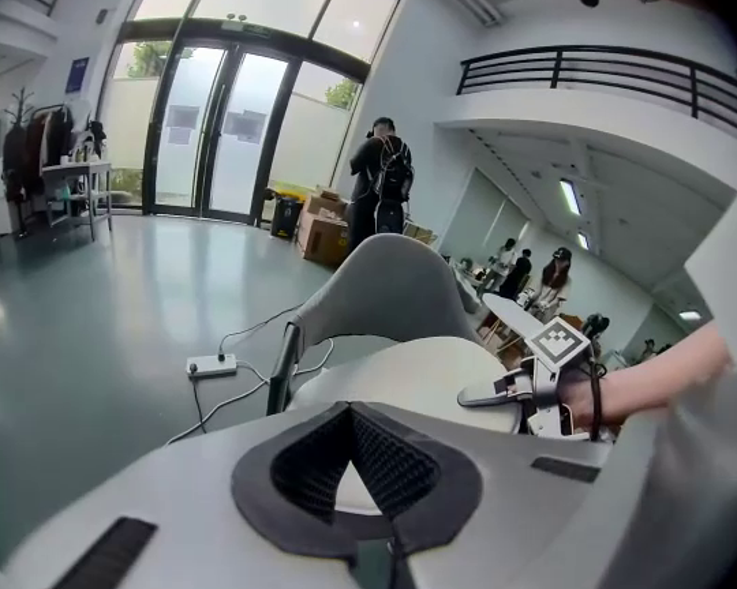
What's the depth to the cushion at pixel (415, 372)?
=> approximately 0.32 m
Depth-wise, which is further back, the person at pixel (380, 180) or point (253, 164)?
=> point (253, 164)
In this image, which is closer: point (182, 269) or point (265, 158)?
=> point (182, 269)
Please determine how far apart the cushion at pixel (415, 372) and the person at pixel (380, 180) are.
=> approximately 1.74 m
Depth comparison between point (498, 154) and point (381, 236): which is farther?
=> point (498, 154)
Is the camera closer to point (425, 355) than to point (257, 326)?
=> yes
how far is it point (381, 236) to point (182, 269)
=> approximately 1.66 m
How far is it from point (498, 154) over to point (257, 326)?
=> approximately 4.60 m
